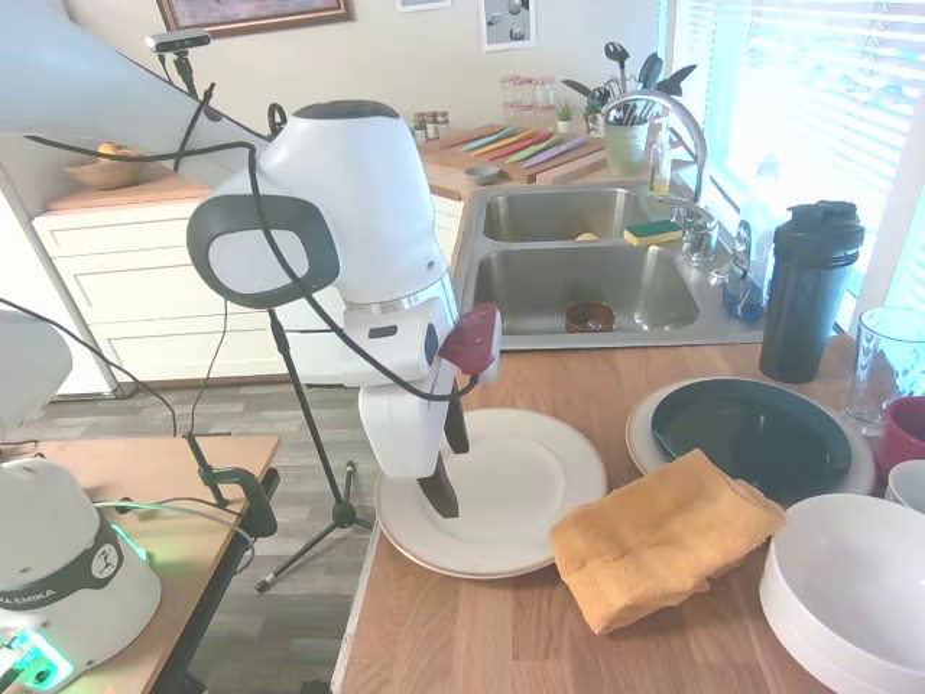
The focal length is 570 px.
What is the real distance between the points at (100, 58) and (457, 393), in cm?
39.1
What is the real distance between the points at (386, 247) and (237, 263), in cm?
10.1
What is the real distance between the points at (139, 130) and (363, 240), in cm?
22.5
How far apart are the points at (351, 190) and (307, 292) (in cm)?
8.2
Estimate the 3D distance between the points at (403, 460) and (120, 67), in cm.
36.0
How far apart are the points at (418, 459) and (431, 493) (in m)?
0.094
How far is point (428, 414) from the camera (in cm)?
42.9
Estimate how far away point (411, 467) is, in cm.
41.1
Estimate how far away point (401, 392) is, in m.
0.395
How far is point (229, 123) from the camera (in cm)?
47.0
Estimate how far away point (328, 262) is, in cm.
38.8
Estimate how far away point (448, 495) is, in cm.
48.8
